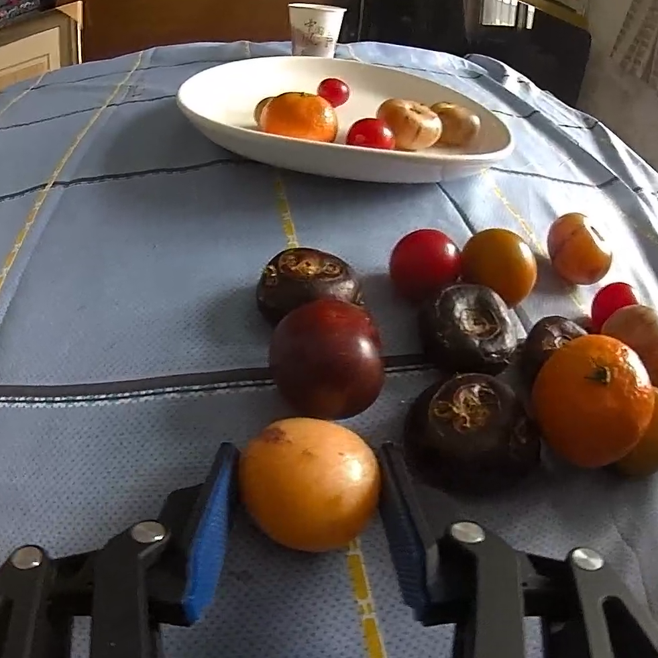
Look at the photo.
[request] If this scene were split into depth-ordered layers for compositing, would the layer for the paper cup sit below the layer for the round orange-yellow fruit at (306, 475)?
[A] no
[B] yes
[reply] B
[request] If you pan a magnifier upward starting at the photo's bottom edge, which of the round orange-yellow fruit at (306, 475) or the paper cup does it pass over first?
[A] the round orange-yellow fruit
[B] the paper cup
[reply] A
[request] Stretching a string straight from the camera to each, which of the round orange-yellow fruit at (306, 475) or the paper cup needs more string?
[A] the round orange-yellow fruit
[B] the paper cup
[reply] B
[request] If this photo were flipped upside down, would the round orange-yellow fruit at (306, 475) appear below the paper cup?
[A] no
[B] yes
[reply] A
